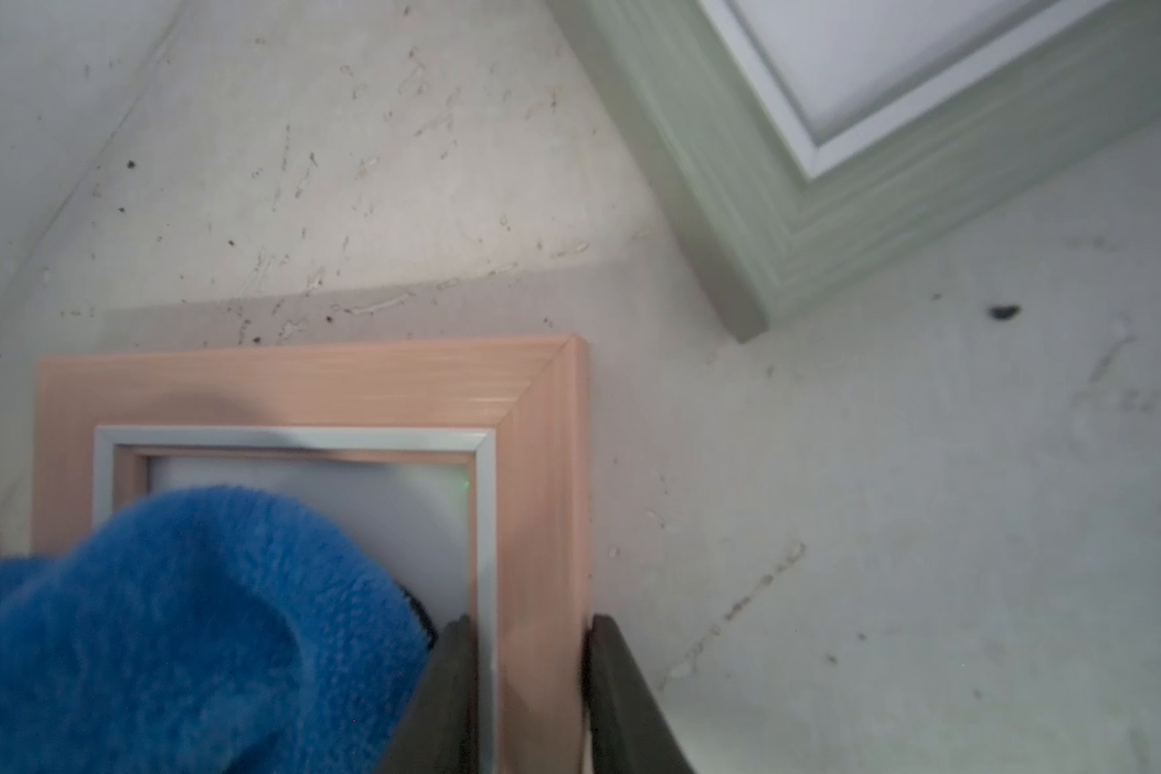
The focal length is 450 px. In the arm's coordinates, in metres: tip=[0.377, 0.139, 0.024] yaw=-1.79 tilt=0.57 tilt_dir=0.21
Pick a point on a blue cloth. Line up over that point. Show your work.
Blue cloth: at (203, 657)
Spot straight below the gripper: (529, 649)
Error right in the picture ≈ -0.059 m
Error up in the picture ≈ 0.002 m
Picture right, in the arm's axes = (cos(yaw), sin(yaw)) = (cos(-1.79), sin(-1.79)) = (-0.217, -0.976)
Picture up, in the arm's axes = (-sin(yaw), cos(yaw)) = (0.976, -0.217)
Move = error right · picture right + error up · picture up = -0.059 · (-0.217, -0.976) + 0.002 · (0.976, -0.217) = (0.015, 0.057) m
Target = tip + move = (0.377, 0.139) + (0.015, 0.057) = (0.392, 0.196) m
Distance to move = √(0.015² + 0.057²) = 0.059 m
Lined up to begin with (within 0.02 m)? 0.059 ≥ 0.02, so no
